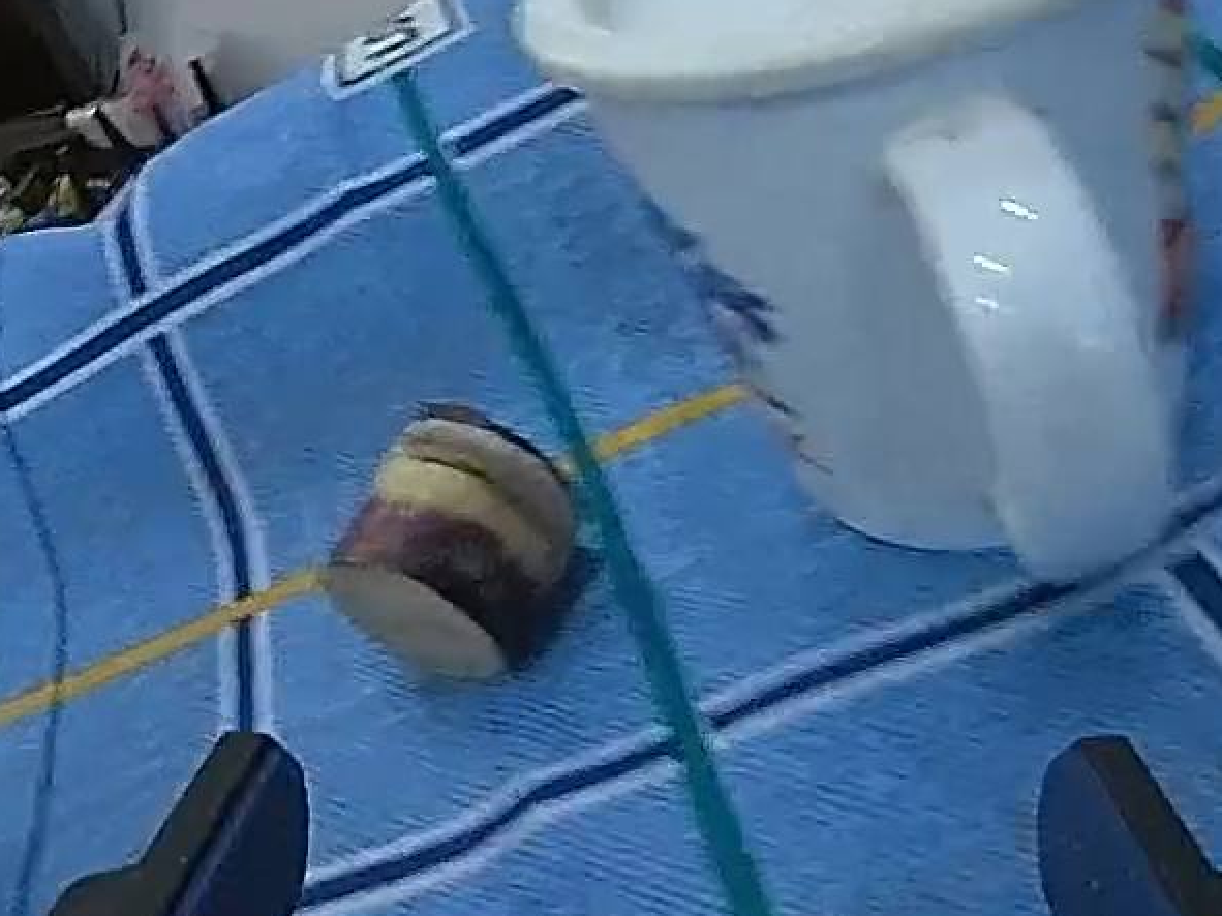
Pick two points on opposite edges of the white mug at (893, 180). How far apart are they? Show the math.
Actual size ≈ 7.5 cm
Endpoints: (634, 178), (1182, 184)
Size in pixels = √((1182 − 634)² + (184 − 178)²) = 548 px
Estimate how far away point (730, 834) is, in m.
0.171
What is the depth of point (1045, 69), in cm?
14.0
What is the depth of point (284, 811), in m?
0.107
